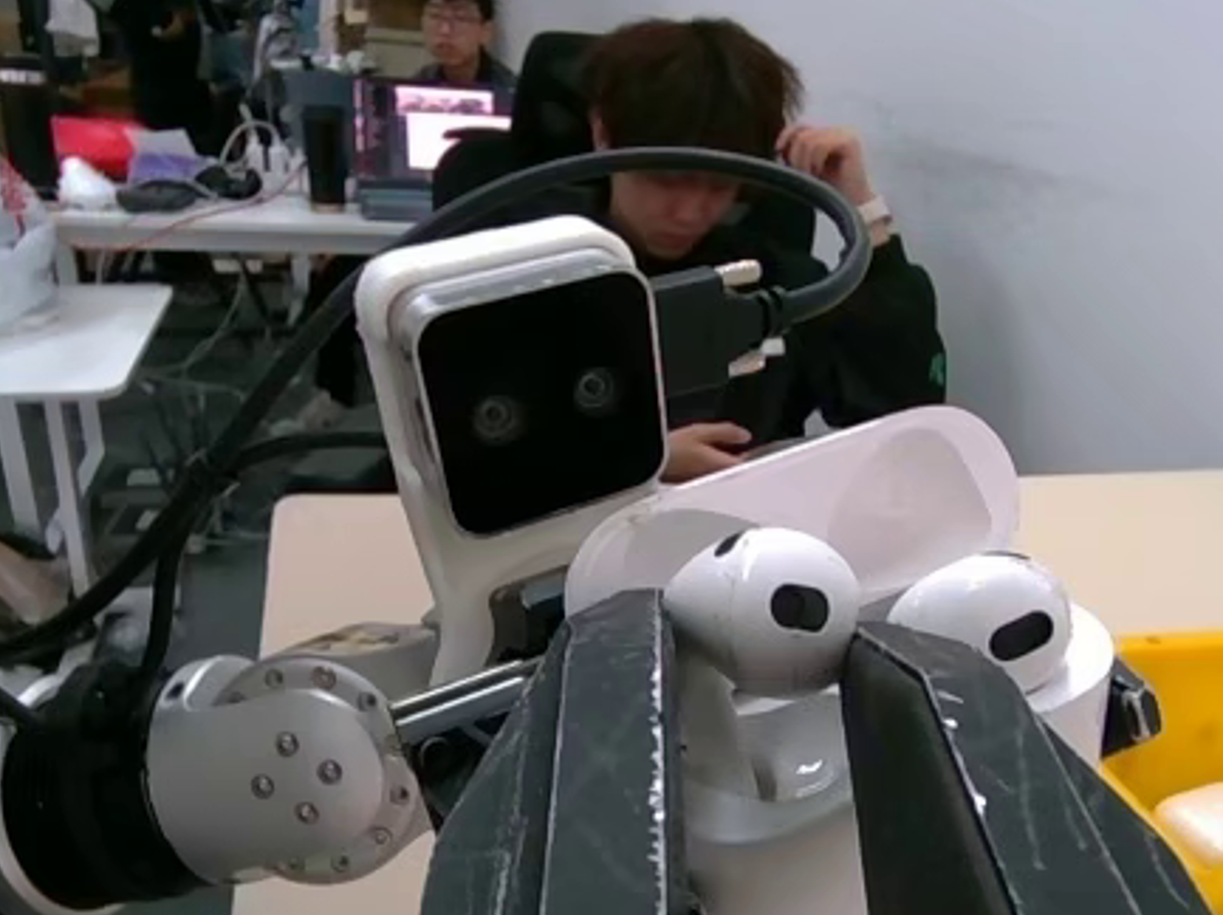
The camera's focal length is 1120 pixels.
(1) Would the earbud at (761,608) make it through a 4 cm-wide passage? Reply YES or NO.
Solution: YES.
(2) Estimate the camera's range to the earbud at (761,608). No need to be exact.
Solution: 10 cm.
